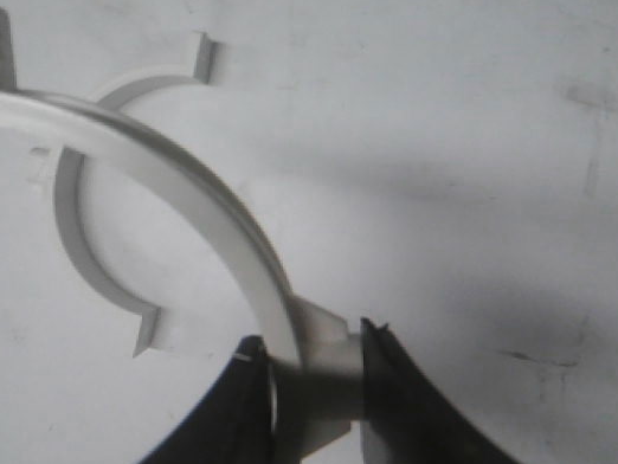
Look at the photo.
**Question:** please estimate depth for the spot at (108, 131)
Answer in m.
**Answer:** 0.100 m.

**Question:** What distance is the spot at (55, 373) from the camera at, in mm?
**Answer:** 298 mm.

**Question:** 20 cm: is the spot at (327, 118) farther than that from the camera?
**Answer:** Yep.

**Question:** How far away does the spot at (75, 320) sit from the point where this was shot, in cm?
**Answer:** 29.5 cm.

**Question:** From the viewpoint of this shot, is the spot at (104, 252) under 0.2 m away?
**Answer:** Nope.

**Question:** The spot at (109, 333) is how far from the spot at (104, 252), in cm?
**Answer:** 4.0 cm.

